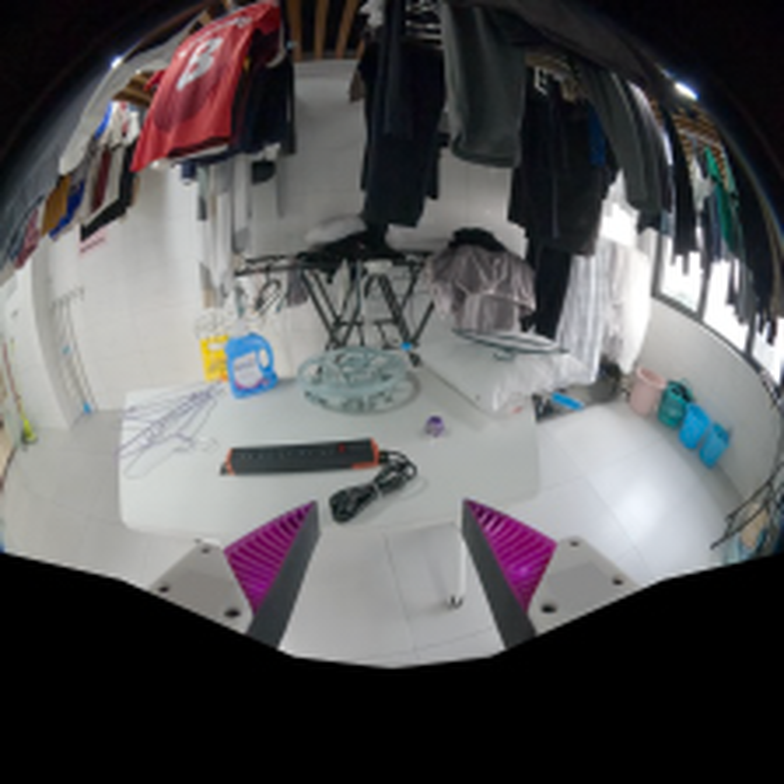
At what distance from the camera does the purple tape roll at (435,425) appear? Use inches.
28.2
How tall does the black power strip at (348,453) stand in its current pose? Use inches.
1.7
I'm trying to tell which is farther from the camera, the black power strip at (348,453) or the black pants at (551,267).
black pants
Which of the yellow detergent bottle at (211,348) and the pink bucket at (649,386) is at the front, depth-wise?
yellow detergent bottle
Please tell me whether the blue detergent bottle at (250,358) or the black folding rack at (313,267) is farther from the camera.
black folding rack
